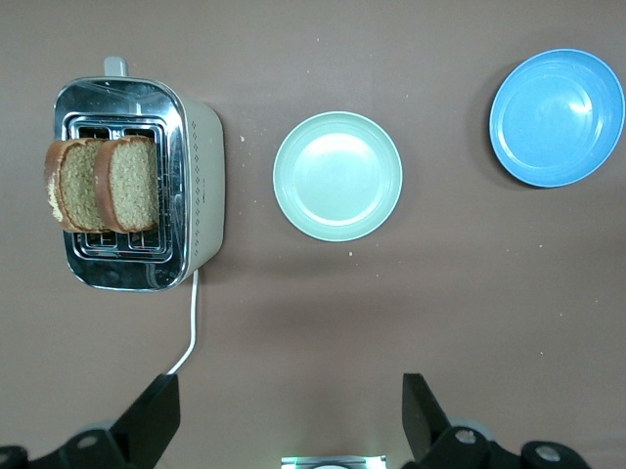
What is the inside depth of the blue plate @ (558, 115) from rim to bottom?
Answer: 1.3 centimetres.
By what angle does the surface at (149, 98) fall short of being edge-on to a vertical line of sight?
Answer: 88 degrees.
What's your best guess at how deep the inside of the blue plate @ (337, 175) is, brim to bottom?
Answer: 1.6 centimetres.
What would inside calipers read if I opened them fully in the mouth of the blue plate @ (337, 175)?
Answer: 18.5 centimetres.
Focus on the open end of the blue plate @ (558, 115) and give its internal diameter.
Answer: 18.1 centimetres.
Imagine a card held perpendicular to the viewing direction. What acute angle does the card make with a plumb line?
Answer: 80 degrees.
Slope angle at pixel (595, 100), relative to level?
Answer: 17 degrees.
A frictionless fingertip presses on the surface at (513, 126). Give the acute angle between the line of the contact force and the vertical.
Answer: 6 degrees.
